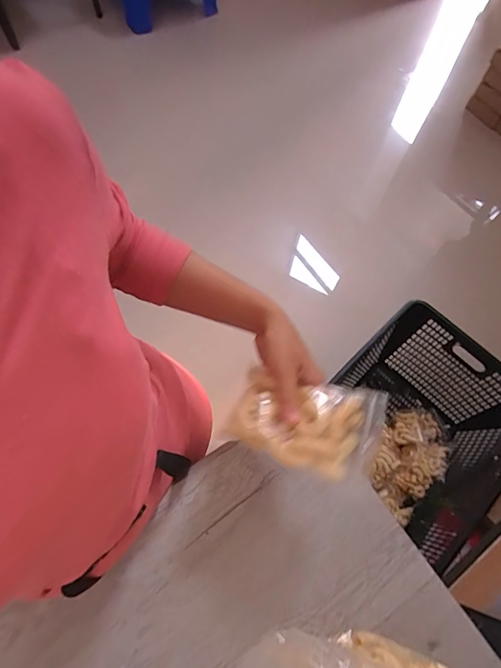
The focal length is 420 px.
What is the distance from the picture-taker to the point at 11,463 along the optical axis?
223 millimetres

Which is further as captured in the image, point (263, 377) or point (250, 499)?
point (250, 499)

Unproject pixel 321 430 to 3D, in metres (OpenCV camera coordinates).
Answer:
(0.066, 0.090, 0.393)

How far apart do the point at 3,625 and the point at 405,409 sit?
3.809 ft

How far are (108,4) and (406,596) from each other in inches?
109.41

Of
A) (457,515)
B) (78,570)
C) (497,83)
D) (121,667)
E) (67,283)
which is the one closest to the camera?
(67,283)

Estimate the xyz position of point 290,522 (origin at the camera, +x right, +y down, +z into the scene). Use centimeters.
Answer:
(4.6, 21.8, 48.5)

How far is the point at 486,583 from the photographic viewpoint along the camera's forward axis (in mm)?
765

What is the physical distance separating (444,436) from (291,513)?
1.009 meters

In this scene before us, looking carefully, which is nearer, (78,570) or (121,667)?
(78,570)

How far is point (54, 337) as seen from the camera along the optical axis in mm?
227

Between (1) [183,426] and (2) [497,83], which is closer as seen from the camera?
(1) [183,426]

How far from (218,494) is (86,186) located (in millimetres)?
370

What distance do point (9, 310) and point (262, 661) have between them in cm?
42.4

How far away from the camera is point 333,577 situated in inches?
18.18

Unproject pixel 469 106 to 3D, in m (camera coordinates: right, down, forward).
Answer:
(1.119, -1.166, 2.151)

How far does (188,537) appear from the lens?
18.56 inches

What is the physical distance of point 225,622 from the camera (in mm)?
441

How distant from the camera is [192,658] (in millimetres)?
427

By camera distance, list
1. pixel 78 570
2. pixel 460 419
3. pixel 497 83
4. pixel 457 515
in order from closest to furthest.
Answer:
pixel 78 570
pixel 457 515
pixel 460 419
pixel 497 83

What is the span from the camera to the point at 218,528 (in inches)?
18.91

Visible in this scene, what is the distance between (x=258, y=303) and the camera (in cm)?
43.0

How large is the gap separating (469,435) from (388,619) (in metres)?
0.961
